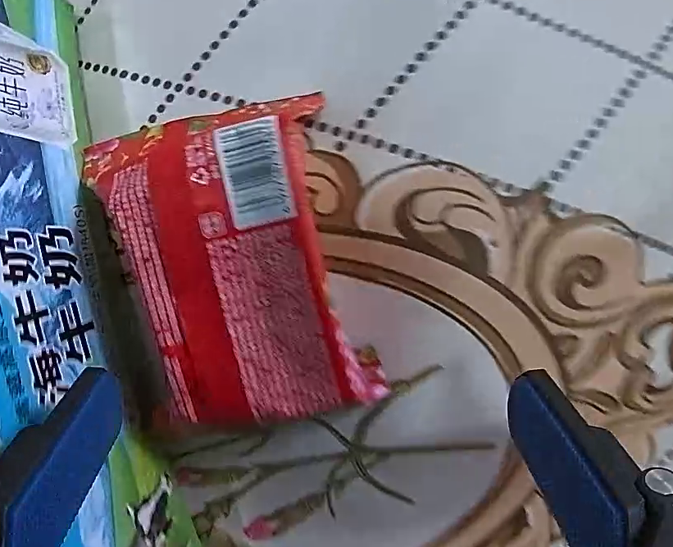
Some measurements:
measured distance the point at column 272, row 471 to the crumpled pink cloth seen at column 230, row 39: Crumpled pink cloth not found
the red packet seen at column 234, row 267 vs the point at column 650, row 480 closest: The point at column 650, row 480
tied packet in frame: N
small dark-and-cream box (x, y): Not found
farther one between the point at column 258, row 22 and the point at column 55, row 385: The point at column 258, row 22
